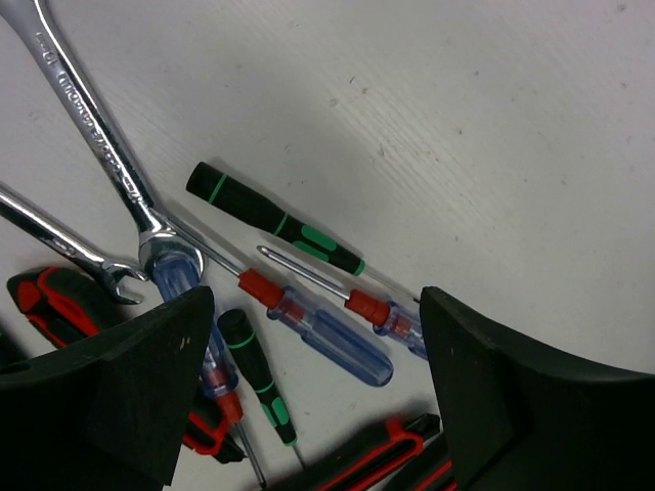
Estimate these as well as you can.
Forward distance along the gripper's pointing direction, fingertips to the green screwdriver located at 235,326? Write numbers in words.
Two centimetres
Based on this wrist cam shot, is the wrench located at 103,268 left of where the TCP is now? Return a boolean.
True
How far to go forward till I'm level with the wrench located at 103,268? Write numbers in words.
Four centimetres
Should you shift left or right to be lined up with the green screwdriver located at 235,326?
Left
